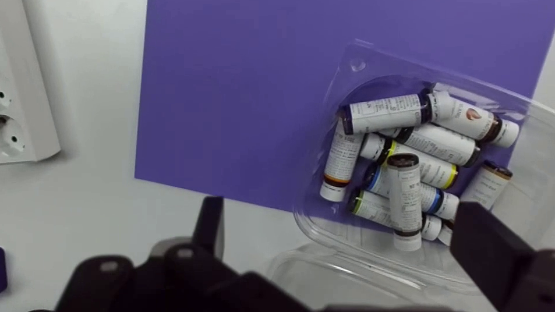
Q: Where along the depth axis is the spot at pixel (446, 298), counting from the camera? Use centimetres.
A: 40.6 centimetres
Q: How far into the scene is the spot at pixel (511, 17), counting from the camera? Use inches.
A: 13.4 inches
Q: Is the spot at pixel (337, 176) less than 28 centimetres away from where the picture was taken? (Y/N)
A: N
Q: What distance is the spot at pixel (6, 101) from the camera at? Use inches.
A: 15.1 inches
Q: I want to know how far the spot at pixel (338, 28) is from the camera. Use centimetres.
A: 35.6 centimetres
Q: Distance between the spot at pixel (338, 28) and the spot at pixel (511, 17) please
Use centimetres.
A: 13.2 centimetres
